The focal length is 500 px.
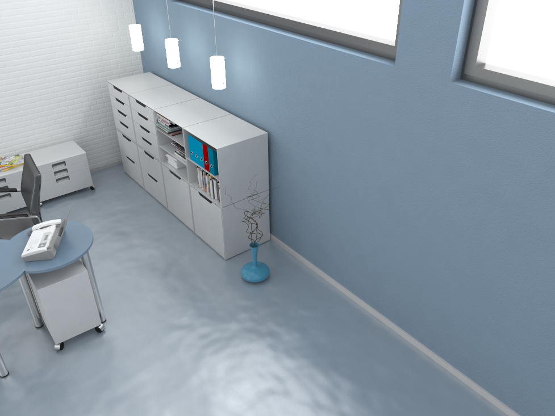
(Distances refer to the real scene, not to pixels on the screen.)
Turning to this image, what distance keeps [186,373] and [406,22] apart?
9.00 feet

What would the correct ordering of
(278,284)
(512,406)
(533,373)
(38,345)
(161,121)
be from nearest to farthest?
(533,373) < (512,406) < (38,345) < (278,284) < (161,121)

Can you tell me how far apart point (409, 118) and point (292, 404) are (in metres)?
2.03

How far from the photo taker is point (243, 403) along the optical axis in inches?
133

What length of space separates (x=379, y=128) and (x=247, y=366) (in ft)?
6.33

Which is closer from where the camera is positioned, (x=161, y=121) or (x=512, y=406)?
(x=512, y=406)

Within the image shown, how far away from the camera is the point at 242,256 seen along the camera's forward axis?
477 cm

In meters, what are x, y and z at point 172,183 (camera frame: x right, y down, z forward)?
(-1.07, -0.25, 5.12)

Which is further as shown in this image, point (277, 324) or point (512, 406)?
point (277, 324)

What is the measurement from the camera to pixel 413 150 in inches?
126

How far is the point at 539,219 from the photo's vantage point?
8.78 ft

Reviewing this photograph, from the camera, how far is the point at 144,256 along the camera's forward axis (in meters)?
4.77

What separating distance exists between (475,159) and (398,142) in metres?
0.55

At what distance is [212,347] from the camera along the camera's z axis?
12.5 ft

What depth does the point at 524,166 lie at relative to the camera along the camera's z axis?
2645mm

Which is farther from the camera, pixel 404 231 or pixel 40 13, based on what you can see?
pixel 40 13

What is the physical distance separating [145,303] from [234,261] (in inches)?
35.8

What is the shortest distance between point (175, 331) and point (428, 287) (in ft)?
6.38

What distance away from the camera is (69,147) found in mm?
5718

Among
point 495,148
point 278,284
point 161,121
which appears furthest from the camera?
point 161,121

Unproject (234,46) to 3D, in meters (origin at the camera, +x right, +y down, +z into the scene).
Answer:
(-0.38, -1.41, 4.41)

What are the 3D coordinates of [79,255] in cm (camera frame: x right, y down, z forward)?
(-139, 34, 355)

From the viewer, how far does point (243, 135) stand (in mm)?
4325
